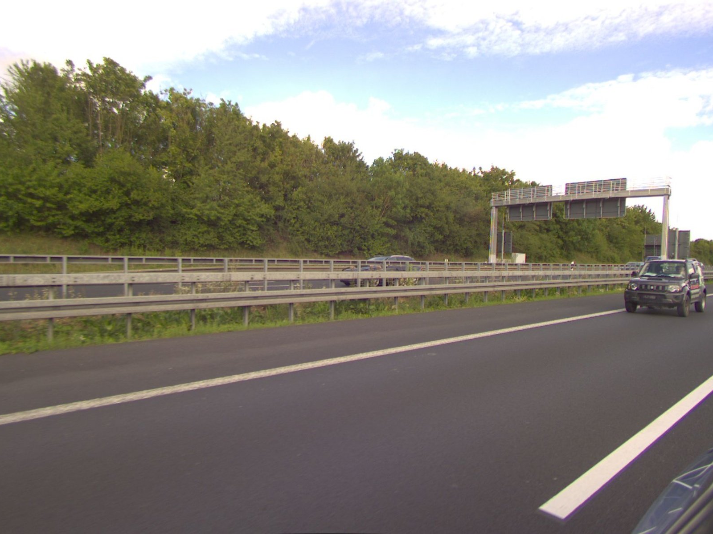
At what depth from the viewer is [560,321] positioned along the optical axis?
460 inches

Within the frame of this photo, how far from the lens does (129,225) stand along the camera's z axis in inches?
1081

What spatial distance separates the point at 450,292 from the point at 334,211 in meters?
23.1

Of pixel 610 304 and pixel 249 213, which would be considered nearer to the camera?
pixel 610 304

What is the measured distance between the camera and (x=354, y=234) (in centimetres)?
4083

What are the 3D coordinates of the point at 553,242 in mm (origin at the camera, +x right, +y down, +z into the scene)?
(29362, -3523, 68108)

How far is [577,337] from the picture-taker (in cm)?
917

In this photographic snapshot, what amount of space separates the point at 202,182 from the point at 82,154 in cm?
762

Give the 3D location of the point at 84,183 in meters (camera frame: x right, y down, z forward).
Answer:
(-16.02, -4.75, 25.12)

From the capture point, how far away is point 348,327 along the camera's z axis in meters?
9.87

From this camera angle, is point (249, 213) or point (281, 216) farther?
point (281, 216)

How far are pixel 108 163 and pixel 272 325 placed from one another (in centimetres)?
2086

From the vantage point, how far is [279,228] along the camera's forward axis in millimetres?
37231

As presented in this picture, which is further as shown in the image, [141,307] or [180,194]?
[180,194]

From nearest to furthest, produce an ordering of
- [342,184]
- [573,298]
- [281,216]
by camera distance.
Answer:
[573,298] < [281,216] < [342,184]

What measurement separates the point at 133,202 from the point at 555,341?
26615 mm

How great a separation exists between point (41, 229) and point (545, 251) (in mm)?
61249

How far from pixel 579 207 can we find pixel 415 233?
53.8 feet

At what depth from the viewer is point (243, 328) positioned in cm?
960

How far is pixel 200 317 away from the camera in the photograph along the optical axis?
1023cm

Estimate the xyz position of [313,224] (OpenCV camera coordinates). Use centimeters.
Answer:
(-366, -344, 3750)

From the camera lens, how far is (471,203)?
54960mm

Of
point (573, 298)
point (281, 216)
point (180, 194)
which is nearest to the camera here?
point (573, 298)
